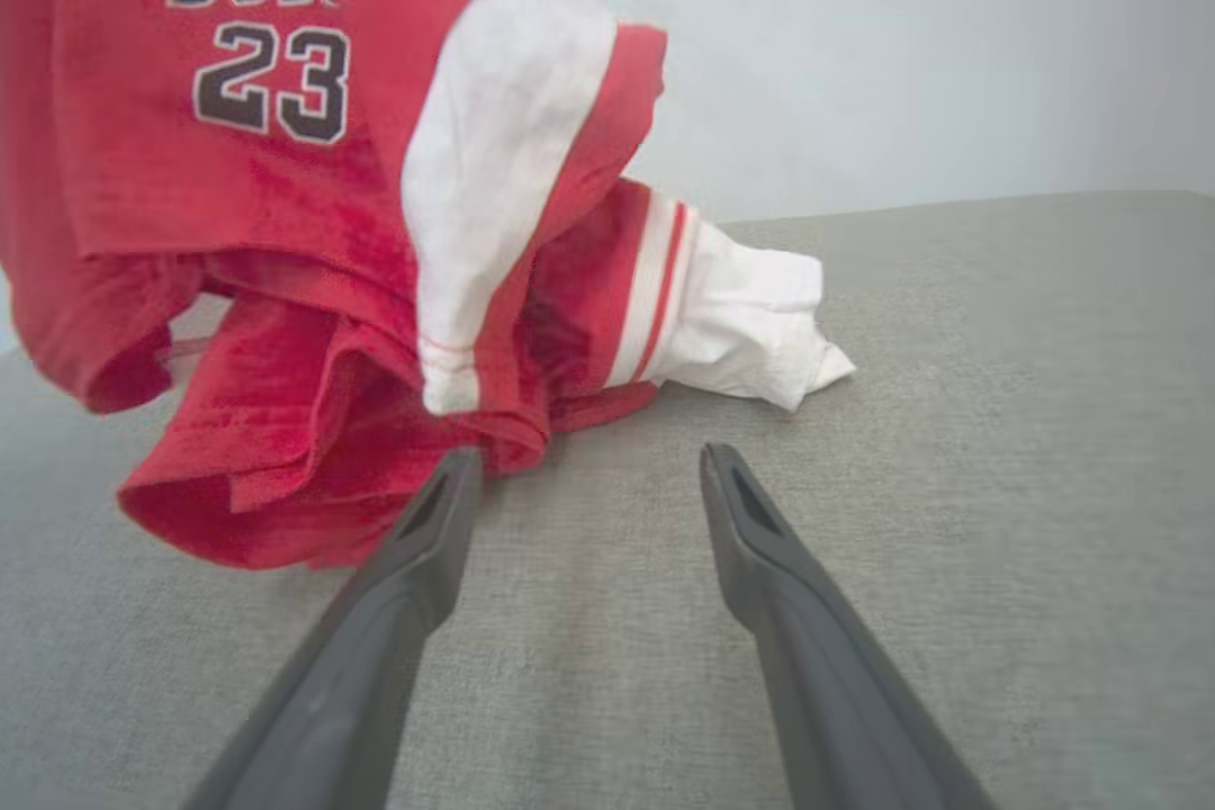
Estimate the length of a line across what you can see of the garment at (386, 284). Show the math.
Physical span ≈ 24.4 cm
Edges: (8, 284), (822, 284)
Span in pixels = 822 − 8 = 814 px
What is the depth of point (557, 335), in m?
0.19
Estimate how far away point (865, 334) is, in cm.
25.5
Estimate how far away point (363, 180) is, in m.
0.15
